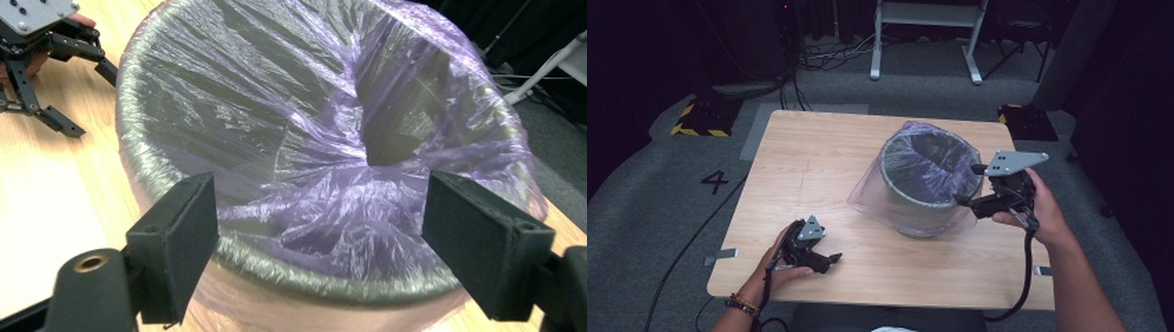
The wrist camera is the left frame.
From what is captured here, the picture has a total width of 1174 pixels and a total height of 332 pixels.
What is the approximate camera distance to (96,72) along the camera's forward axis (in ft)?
1.262

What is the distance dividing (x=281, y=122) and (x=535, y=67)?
7.021 feet

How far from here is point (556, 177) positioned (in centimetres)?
143.3

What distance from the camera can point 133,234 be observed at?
0.061 meters

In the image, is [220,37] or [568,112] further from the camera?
[568,112]

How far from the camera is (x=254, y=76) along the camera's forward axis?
0.193m

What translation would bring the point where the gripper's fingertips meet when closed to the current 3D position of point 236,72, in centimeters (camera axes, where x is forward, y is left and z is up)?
(7.5, 4.4, 6.5)

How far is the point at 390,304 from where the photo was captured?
111mm

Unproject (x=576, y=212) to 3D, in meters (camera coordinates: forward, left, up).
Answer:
(1.338, -1.268, -0.208)

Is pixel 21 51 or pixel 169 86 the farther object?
pixel 21 51

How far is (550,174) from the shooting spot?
4.709 ft

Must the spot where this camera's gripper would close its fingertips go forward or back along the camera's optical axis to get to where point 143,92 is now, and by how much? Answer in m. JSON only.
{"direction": "forward", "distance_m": 0.035}

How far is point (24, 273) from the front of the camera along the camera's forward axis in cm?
25.4

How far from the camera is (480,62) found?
0.644ft

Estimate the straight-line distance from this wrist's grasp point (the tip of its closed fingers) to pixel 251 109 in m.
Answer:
0.092

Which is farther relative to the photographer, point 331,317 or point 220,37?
point 220,37

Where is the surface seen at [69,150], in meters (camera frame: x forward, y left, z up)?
(0.321, 0.240, 0.017)

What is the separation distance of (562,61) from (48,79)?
202.7 cm

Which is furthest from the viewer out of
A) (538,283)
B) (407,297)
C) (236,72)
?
(236,72)

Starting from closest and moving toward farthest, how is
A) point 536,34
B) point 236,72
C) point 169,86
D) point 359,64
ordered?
point 169,86
point 236,72
point 359,64
point 536,34

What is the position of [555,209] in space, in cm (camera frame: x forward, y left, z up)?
(42.5, -37.5, -6.2)

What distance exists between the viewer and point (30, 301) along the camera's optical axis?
0.245m

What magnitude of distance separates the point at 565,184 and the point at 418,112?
1703 mm

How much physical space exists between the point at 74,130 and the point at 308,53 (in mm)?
263

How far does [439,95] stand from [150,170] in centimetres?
19.3

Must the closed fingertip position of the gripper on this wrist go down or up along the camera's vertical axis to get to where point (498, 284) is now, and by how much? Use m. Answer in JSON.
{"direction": "down", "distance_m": 0.019}

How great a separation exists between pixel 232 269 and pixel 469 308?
326mm
